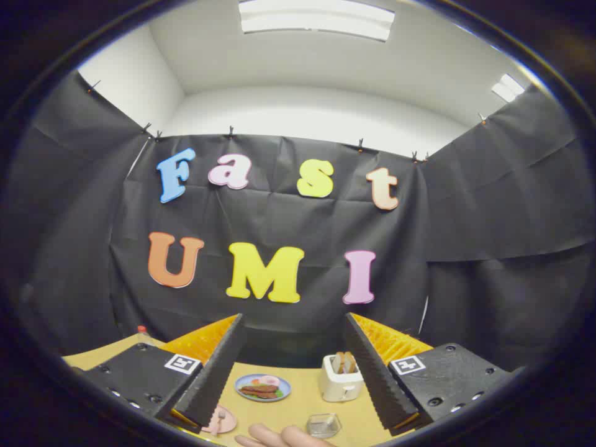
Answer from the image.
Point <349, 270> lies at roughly 92.6 centimetres from the camera.
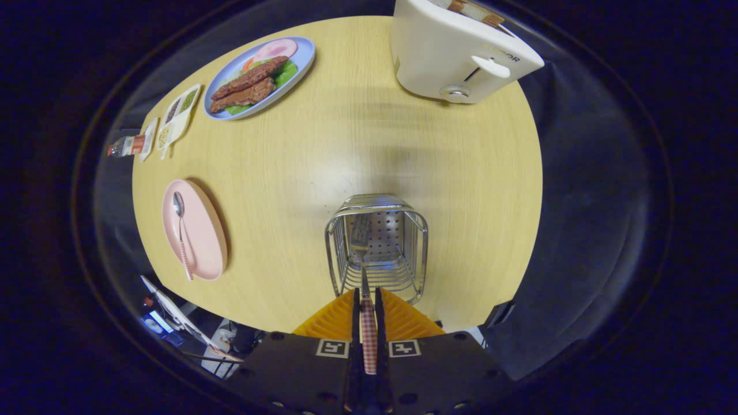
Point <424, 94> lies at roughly 17.6 centimetres from the camera.
